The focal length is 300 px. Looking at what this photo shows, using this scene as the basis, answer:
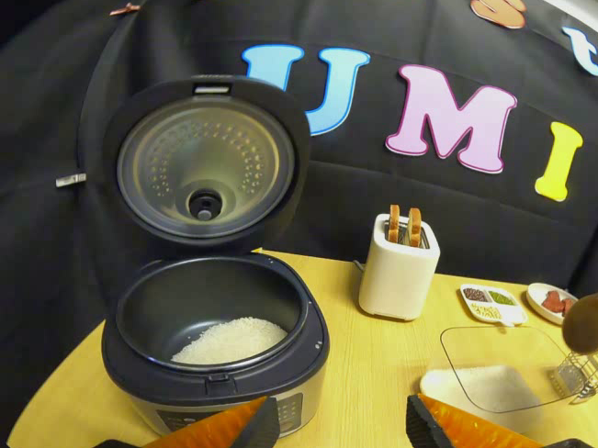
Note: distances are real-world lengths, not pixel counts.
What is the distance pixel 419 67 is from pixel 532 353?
0.830 metres

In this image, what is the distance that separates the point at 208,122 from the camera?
28.5 cm

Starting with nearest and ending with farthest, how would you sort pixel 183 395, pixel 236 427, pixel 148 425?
pixel 236 427
pixel 183 395
pixel 148 425

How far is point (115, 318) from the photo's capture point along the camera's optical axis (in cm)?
24.3

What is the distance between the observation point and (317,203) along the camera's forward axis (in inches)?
30.90

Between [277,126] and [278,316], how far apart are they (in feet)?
0.879

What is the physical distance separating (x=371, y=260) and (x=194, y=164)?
349 millimetres

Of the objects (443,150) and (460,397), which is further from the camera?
(443,150)

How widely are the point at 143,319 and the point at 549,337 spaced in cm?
77.5

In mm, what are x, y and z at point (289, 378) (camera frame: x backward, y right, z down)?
(-207, -11, 140)

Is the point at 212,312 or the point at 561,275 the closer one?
the point at 212,312

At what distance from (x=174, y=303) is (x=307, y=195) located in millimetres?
511

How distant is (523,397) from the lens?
285mm

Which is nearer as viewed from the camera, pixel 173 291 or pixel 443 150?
pixel 173 291

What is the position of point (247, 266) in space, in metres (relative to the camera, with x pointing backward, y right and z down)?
(-0.375, -0.068, 0.061)

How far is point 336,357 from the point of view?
0.409 meters

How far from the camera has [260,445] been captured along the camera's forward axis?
9.3 cm

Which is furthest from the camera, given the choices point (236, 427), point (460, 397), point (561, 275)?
point (561, 275)

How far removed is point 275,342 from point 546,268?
976 millimetres

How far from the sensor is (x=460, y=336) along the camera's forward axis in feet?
1.513

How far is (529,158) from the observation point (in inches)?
26.22

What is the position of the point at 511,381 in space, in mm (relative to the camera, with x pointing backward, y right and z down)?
(-324, 349, 285)

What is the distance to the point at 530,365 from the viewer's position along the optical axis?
0.355 metres
